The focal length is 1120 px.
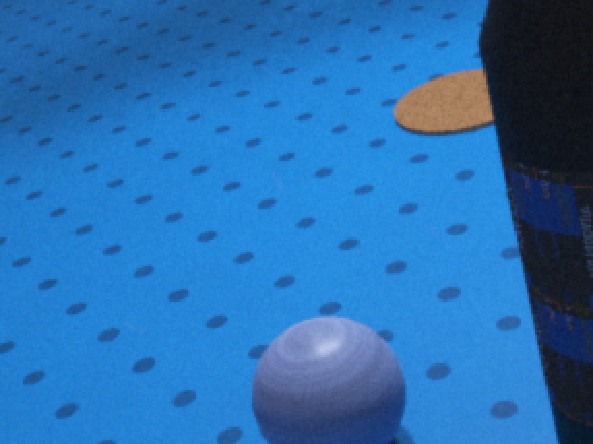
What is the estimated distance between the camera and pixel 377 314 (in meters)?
0.587

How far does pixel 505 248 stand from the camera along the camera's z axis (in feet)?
1.996

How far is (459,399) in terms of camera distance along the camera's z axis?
0.508 metres

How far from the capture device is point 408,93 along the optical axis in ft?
2.688

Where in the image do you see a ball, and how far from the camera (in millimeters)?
(329,395), 450 millimeters

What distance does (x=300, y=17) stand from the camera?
105.1 centimetres

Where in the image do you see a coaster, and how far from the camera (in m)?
(447, 106), 0.782 m

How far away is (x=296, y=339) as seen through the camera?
18.38 inches
